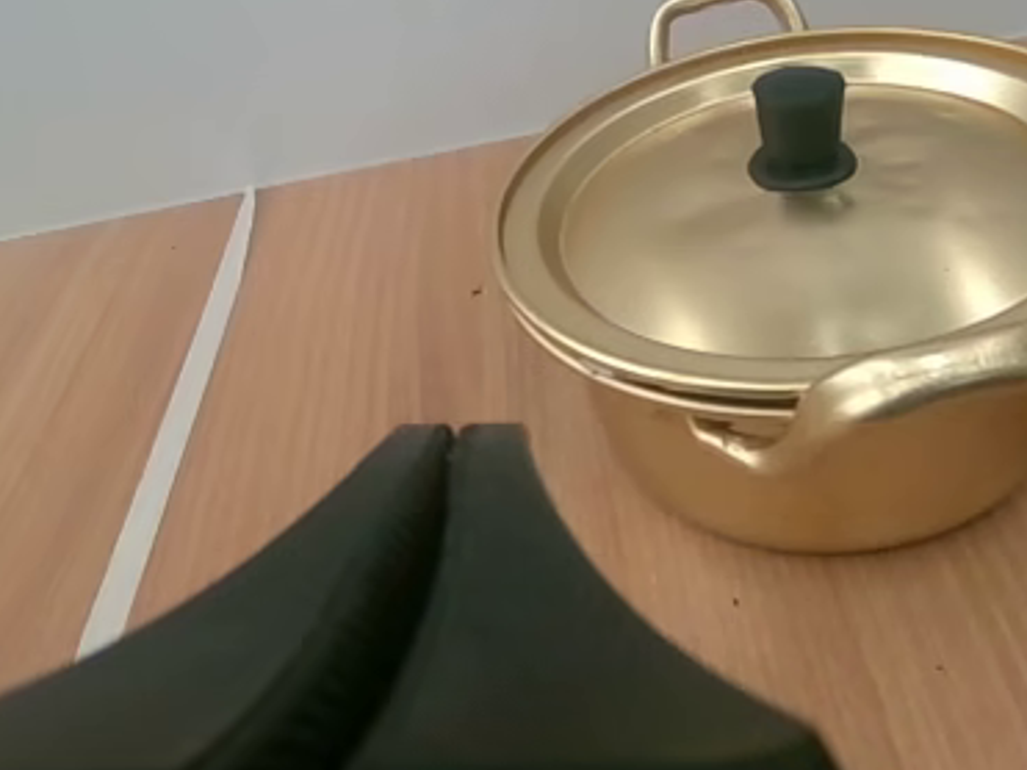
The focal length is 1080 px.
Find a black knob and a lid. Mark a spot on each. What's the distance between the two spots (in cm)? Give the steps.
Black knob: pixel (804, 156), depth ≈ 27.4 cm
Lid: pixel (779, 206), depth ≈ 26.8 cm
Gap in the image plane ≈ 1.5 cm
Depth gap = 27.4 − 26.8 = 0.6 cm
Straight-line distance = √(gap in the image plane² + depth gap²) = √(1.5² + 0.6²) = 1.6 cm
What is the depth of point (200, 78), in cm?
47.4
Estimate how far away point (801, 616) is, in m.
0.26
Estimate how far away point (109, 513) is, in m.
0.33
